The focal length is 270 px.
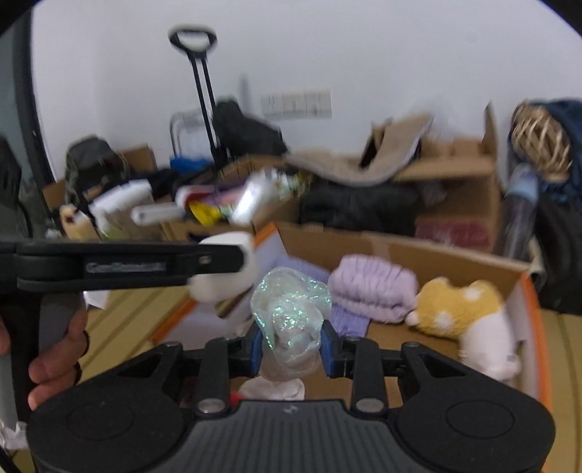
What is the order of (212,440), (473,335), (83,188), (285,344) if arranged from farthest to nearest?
(83,188) → (473,335) → (285,344) → (212,440)

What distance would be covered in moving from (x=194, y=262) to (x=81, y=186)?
4.625 feet

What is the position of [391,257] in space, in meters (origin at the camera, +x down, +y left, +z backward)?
(-0.008, -0.113, -0.295)

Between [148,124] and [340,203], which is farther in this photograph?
[148,124]

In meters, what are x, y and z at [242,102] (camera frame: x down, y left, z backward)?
(-0.590, 0.181, -0.855)

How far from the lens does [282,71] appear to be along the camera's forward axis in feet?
2.402

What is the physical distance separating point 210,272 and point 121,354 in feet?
0.833

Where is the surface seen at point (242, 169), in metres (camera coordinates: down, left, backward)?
(-0.223, 0.117, -0.611)

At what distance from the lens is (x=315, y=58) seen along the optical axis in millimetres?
662

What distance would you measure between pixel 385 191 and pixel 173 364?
0.355 metres

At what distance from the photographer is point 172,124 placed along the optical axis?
1.022 metres

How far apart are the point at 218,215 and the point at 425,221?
0.353 metres

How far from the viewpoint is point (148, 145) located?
115.6cm

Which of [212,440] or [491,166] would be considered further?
[491,166]

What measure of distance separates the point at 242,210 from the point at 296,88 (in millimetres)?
631

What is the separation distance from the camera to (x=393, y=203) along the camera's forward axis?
13.69 inches

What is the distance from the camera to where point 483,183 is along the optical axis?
36.1cm

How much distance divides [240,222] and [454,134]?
0.611 metres

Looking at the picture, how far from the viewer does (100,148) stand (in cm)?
109.8

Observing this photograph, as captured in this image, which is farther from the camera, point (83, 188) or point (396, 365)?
point (83, 188)

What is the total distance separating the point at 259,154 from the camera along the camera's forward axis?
69.1 centimetres

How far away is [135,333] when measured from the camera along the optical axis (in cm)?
31.2

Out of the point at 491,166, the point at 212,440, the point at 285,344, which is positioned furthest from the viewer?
the point at 491,166
